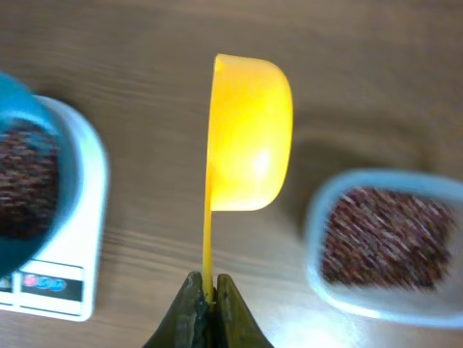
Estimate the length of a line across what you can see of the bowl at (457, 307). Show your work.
Physical size ≈ 12.3 cm
Opposite edges: (396, 321), (419, 173)
Size in pixels = √((419 − 396)² + (321 − 173)²) = 150 px
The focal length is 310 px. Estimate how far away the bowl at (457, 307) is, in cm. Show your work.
Depth = focal length × physical size ÷ size in pixels = 310 × 12.3 ÷ 150 = 25.4 cm
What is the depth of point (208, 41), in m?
0.328
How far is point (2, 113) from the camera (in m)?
0.288
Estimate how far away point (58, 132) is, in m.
0.229
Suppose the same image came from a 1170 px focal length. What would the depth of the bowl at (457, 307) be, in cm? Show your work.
Depth = focal length × physical size ÷ size in pixels = 1170 × 12.3 ÷ 150 = 95.9 cm
